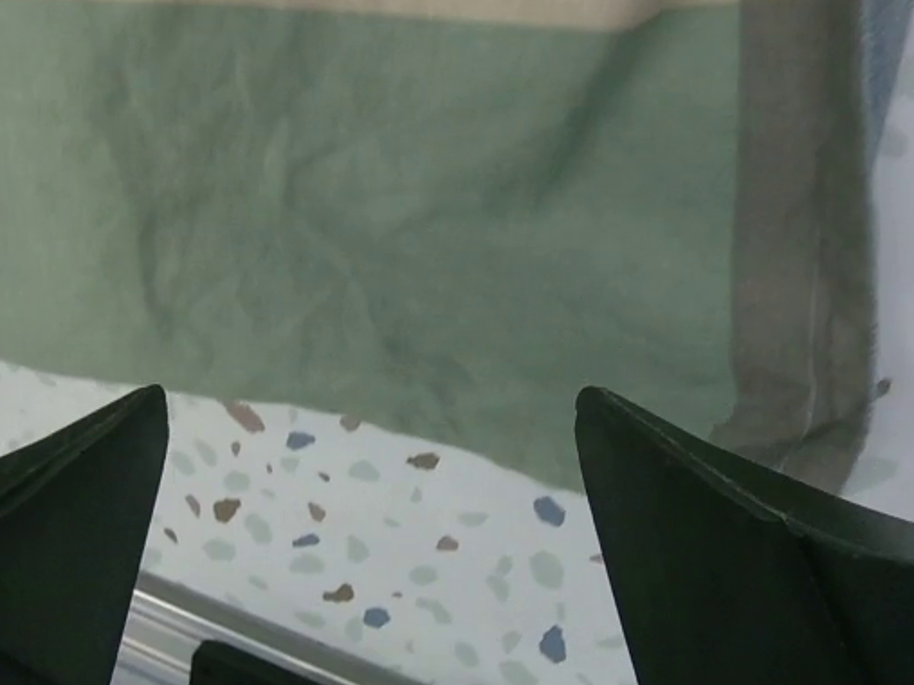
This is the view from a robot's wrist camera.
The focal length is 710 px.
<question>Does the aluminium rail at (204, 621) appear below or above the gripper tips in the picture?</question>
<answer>In the picture, the aluminium rail at (204, 621) is below the gripper tips.</answer>
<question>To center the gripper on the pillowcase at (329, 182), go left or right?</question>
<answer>Pretty sure it's left.</answer>
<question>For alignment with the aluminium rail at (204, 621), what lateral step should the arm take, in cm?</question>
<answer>9.6 centimeters left.</answer>
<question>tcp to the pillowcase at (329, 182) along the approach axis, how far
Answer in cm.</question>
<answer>12.4 centimeters or so.</answer>
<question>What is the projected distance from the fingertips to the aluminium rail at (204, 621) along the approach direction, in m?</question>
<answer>About 0.043 meters.</answer>
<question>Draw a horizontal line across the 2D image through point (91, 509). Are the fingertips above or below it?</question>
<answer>In the 2D image, the fingertips are above point (91, 509).</answer>
